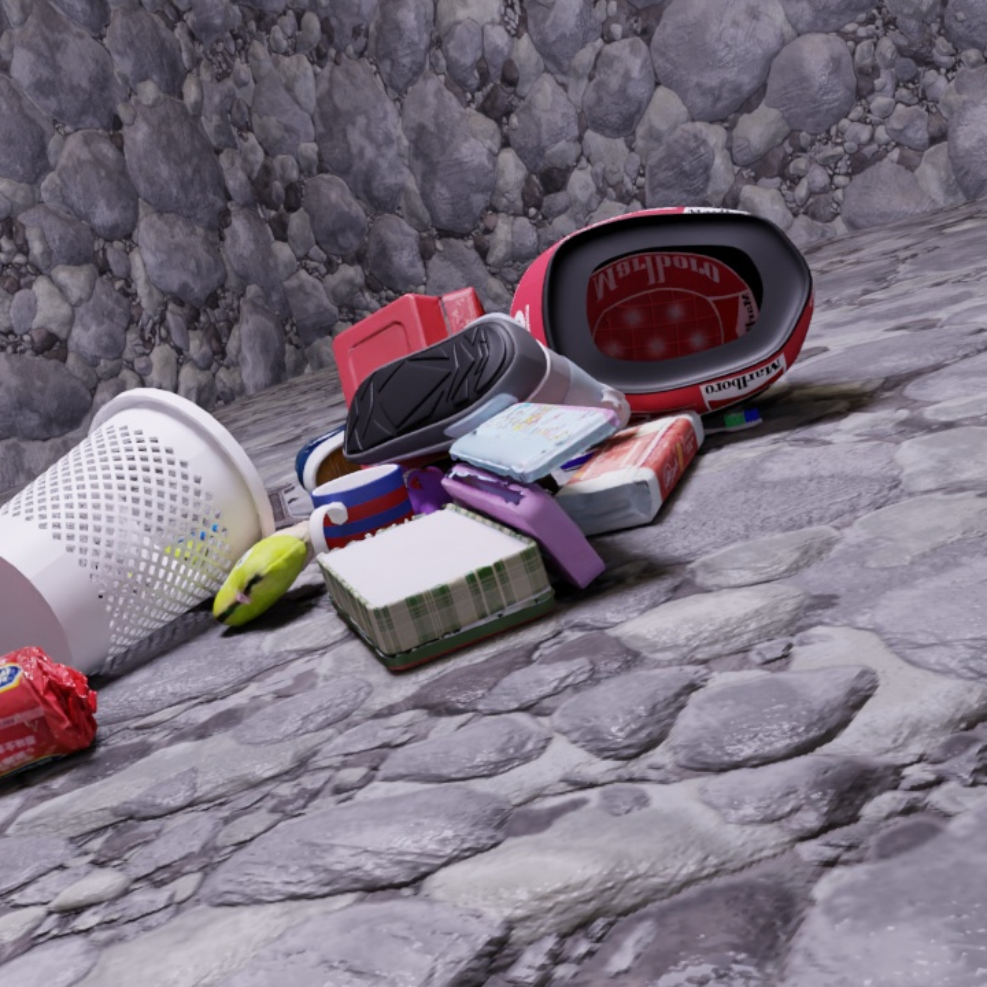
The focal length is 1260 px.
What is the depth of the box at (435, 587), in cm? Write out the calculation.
Opposite edges: (343, 620), (536, 543)
Actual size across the line of sight ~ 13.9 cm
Apparent size = sqrt((536 - 343)**2 + (620 - 543)**2) = 208 px
Distance = focal length * actual size / apparent size = 1260 * 13.9 / 208 = 84.2 cm
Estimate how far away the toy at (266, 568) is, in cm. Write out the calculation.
Opposite edges: (215, 619), (306, 528)
Actual size across the line of sight ~ 10.2 cm
Apparent size = sqrt((306 - 215)**2 + (619 - 528)**2) = 129 px
Distance = focal length * actual size / apparent size = 1260 * 10.2 / 129 = 99.6 cm
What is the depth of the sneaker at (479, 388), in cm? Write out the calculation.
Opposite edges: (344, 449), (625, 397)
Actual size across the line of sight ~ 24.6 cm
Apparent size = sqrt((625 - 344)**2 + (449 - 397)**2) = 286 px
Distance = focal length * actual size / apparent size = 1260 * 24.6 / 286 = 108.4 cm
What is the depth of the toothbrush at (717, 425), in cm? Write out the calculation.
Opposite edges: (564, 464), (761, 418)
Actual size across the line of sight ~ 18.2 cm
Apparent size = sqrt((761 - 564)**2 + (464 - 418)**2) = 202 px
Distance = focal length * actual size / apparent size = 1260 * 18.2 / 202 = 113.5 cm
